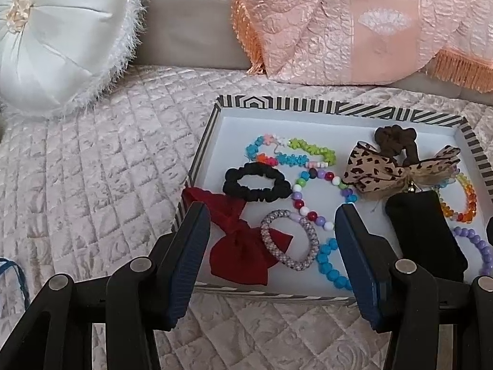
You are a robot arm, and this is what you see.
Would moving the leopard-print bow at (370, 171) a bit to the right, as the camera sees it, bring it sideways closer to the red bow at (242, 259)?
no
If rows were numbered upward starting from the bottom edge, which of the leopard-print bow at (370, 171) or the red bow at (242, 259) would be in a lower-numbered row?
the red bow
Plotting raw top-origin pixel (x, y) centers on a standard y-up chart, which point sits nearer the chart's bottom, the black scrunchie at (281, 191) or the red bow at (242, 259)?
the black scrunchie
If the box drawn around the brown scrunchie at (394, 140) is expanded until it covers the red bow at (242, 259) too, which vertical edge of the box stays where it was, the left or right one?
right
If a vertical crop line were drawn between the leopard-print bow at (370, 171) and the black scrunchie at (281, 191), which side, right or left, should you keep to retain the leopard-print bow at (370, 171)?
right
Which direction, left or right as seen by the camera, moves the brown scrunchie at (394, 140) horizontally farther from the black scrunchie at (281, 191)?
right
